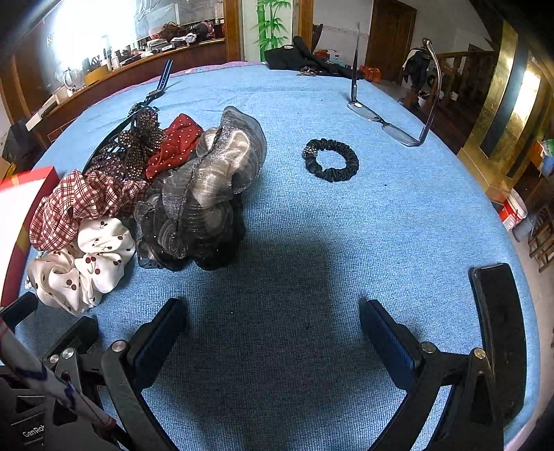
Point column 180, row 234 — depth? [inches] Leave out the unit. 3.4
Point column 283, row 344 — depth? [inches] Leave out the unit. 4.1
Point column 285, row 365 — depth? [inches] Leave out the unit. 3.8
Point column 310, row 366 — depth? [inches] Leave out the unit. 3.8
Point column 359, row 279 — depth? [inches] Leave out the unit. 4.9
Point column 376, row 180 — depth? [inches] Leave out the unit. 6.8
